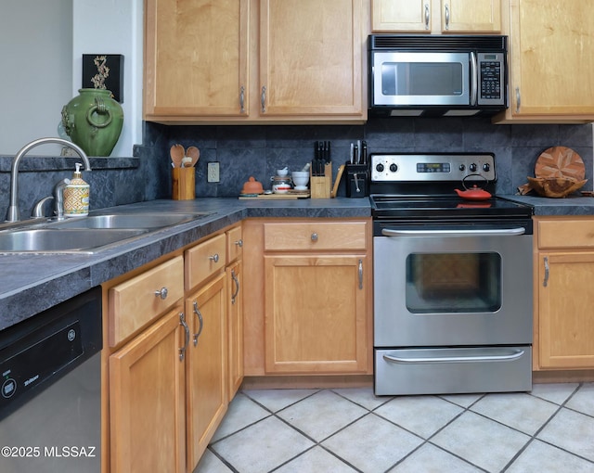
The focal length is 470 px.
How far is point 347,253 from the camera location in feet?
6.72

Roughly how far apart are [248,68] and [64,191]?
114 cm

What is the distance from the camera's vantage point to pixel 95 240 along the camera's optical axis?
4.52 feet

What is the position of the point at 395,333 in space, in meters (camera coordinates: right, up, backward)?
(0.43, -0.42, -2.05)

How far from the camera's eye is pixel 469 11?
2.29 meters

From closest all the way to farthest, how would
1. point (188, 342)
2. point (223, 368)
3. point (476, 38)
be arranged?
point (188, 342)
point (223, 368)
point (476, 38)

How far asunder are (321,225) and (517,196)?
3.89ft

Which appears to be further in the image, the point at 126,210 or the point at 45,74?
the point at 45,74

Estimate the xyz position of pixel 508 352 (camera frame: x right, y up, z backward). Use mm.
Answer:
(930, -513, -2070)

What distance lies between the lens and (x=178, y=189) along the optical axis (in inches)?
99.1

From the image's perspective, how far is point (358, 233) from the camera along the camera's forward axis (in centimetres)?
203

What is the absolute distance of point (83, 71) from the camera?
7.33 feet

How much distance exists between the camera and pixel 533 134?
8.75 feet

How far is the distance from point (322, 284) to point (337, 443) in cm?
65

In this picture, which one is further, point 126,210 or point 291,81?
point 291,81

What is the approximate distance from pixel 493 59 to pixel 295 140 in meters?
1.08

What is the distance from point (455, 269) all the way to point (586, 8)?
148 cm

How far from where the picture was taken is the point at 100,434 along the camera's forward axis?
85 centimetres

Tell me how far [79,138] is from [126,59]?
51 cm

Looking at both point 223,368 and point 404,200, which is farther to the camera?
point 404,200

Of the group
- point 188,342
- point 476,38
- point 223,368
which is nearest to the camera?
point 188,342

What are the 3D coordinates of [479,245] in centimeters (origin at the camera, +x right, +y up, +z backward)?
(78, -4, -201)

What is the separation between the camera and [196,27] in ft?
7.61
